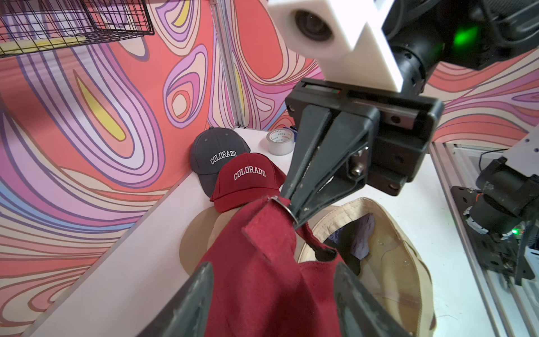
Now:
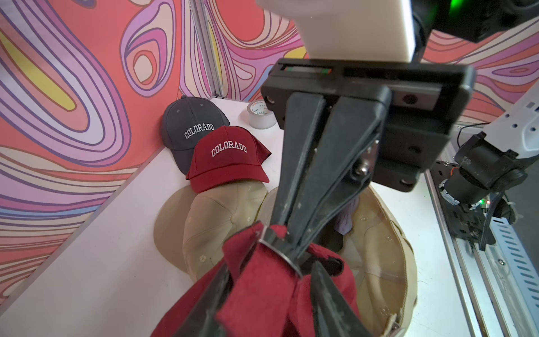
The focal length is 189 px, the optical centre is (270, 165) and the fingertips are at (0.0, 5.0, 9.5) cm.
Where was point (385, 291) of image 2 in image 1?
[403, 317]
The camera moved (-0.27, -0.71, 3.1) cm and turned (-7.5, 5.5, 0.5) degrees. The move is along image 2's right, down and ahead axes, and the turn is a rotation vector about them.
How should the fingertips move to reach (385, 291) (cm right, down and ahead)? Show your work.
Same point in image 1: (403, 317)
Lens distortion: small
Corrected for the turn = (403, 317) rotated by (7.5, -5.5, -0.5) degrees = (369, 272)
Disparity in y = 272 - 291 = -19 px
Pixels from centre = 272 - 165 = 107 px
Depth = (focal length * move down - pixels from centre * move ahead) / disparity = (189 * (-0.71) - 107 * 3.1) / (-19) = (-134.19 - 331.7) / (-19) = -465.89 / (-19) = 24.5 cm
Right of the camera ≈ 14.9 cm
Down from the camera ≈ 15.3 cm
Offset = (right, down, depth) - fingertips = (14.9, 15.3, 24.5) - (0.0, 5.0, 9.5) = (14.9, 10.3, 15.0) cm
Between the fingers? no
